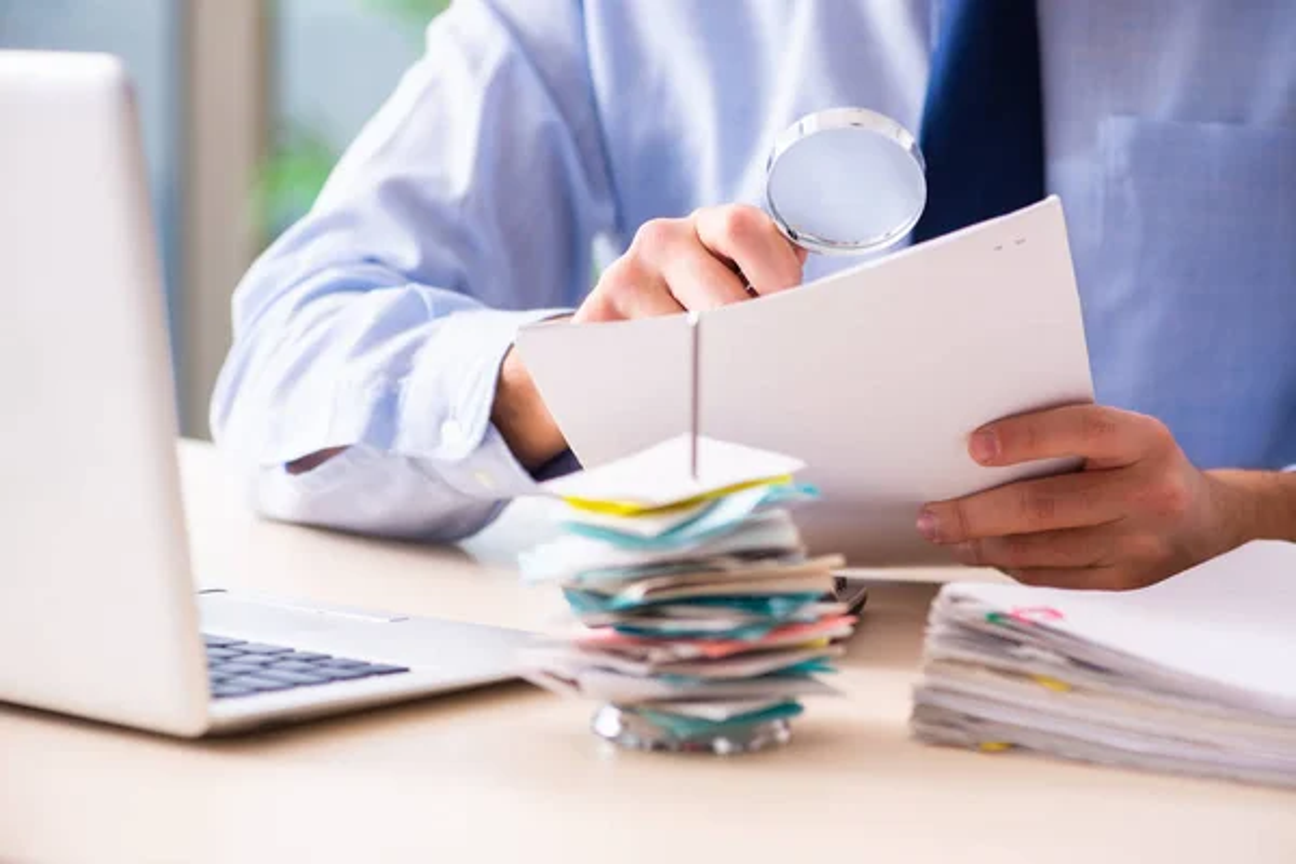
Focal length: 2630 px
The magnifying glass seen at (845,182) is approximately 8 centimetres in width.
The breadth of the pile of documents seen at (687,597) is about 13 centimetres.
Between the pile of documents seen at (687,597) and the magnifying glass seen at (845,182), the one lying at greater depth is the magnifying glass.
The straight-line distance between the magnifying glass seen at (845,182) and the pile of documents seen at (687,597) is 32 centimetres.
